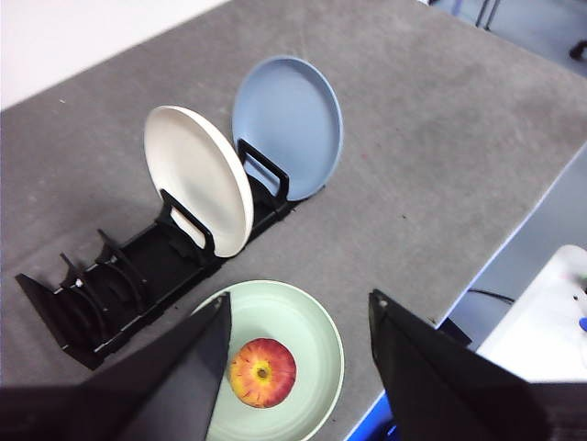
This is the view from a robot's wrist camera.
Distance the end effector must still advance to draw level with the apple? -> About 0.233 m along the axis.
The cream-white plate at 197,179 closer than 0.7 m to the fingertips? Answer yes or no. -> yes
sideways and vertical correction to aim the gripper at the apple? -> The move is 0.038 m to the left and 0.224 m down.
How far does the hand have to reach forward to get level with the green plate at 307,322? -> The green plate at 307,322 is 0.332 m ahead.
Across and up/down, how far is the green plate at 307,322 from where the TCP is pointing? -> 0.009 m to the right and 0.231 m down should do it.
